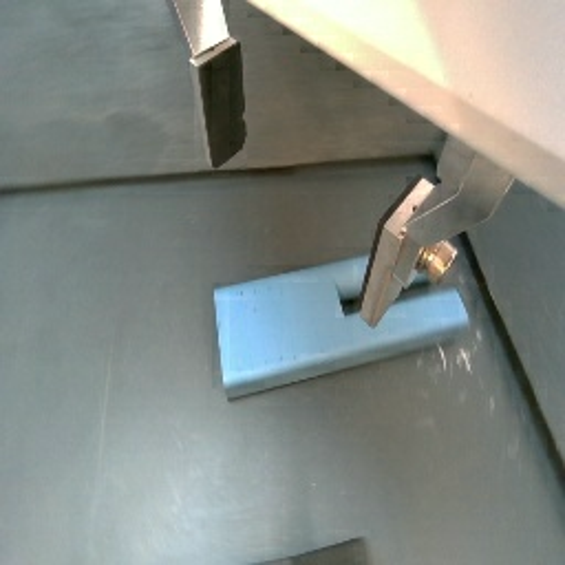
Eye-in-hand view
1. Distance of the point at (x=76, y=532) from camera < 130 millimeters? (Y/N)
N
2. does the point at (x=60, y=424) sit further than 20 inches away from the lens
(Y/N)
N
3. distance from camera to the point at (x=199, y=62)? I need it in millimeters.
131 millimeters or so.
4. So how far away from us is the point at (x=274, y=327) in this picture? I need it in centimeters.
The camera is 20.3 centimeters from the point at (x=274, y=327).
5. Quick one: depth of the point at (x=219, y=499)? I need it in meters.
Close to 0.181 meters.
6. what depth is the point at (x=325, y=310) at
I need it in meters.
Around 0.208 meters.
